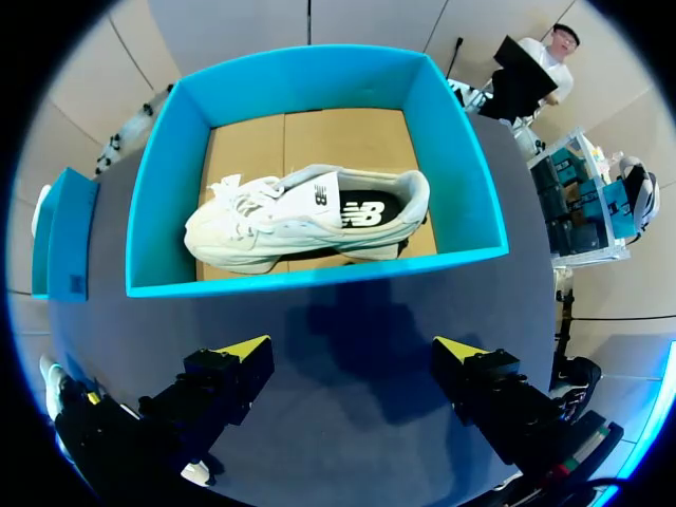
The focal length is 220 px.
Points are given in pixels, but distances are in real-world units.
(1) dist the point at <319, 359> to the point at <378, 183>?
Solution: 23.3 cm.
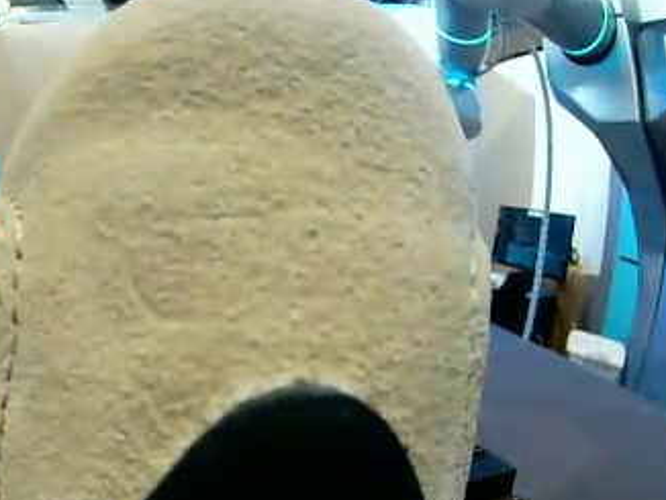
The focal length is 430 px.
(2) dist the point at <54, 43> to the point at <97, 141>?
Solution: 277.7 cm.
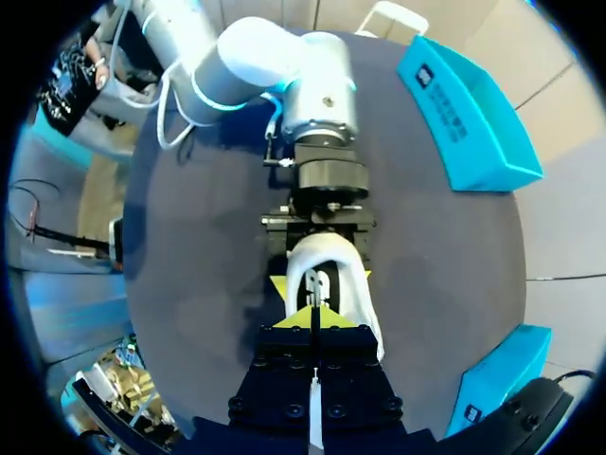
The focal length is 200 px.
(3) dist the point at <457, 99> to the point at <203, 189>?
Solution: 47.5 cm.
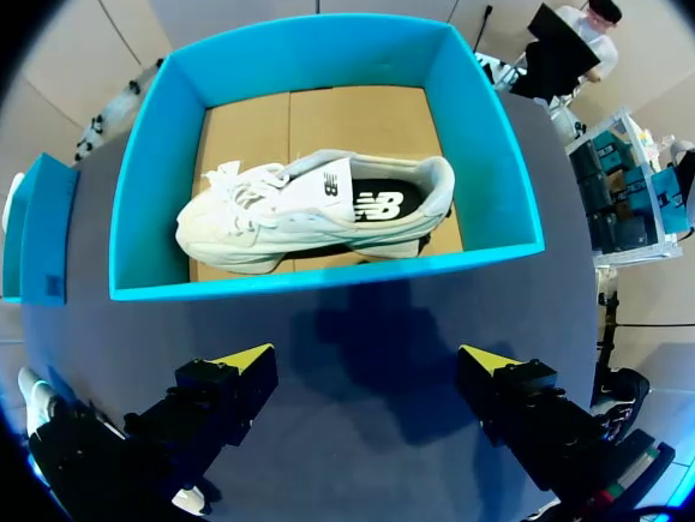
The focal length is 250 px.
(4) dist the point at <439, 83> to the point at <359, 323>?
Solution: 33.8 cm.
